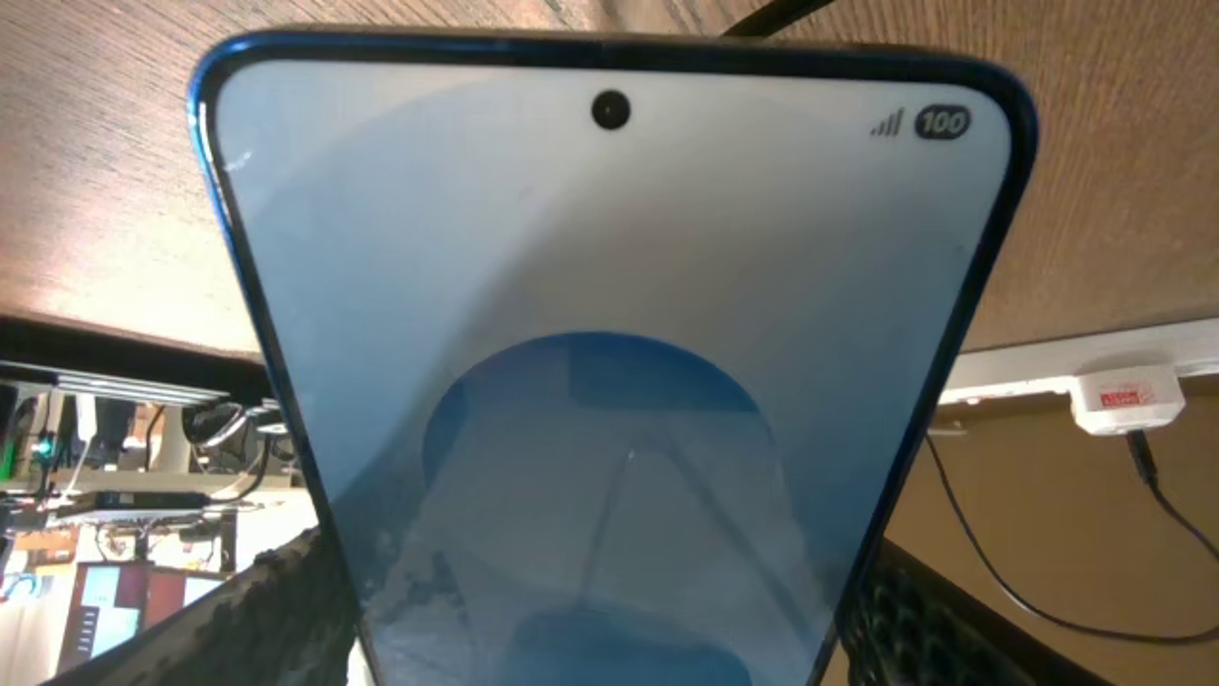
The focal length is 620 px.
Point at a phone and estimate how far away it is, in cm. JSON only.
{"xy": [616, 254], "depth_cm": 6.2}
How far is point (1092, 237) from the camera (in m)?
0.24
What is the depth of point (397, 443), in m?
0.07
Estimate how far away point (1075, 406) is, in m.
0.39
